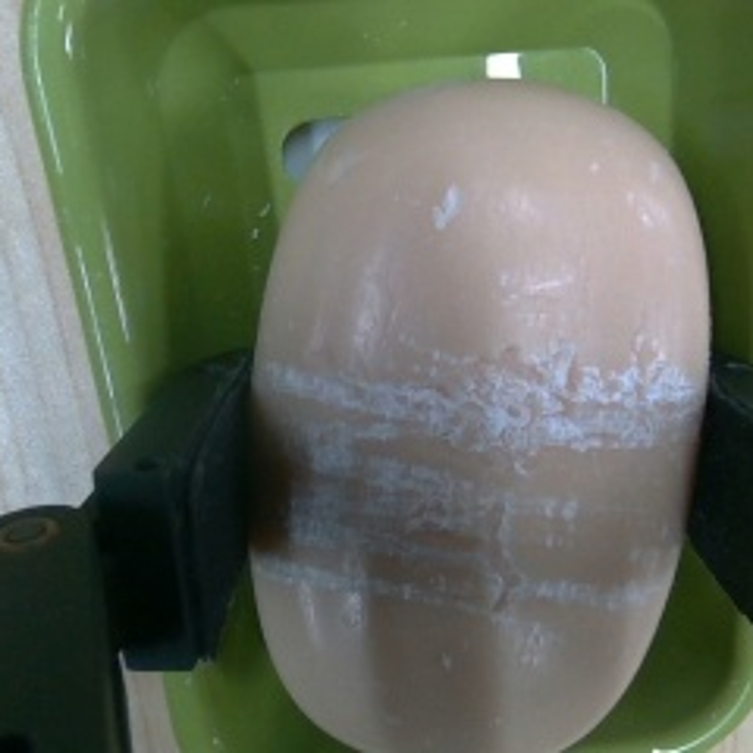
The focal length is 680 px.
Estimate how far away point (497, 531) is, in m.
0.06
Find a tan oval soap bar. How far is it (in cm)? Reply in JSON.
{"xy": [484, 343], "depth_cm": 6.0}
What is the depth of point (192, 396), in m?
0.07
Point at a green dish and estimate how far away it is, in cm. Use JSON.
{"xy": [174, 86], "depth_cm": 9.0}
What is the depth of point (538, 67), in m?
0.10
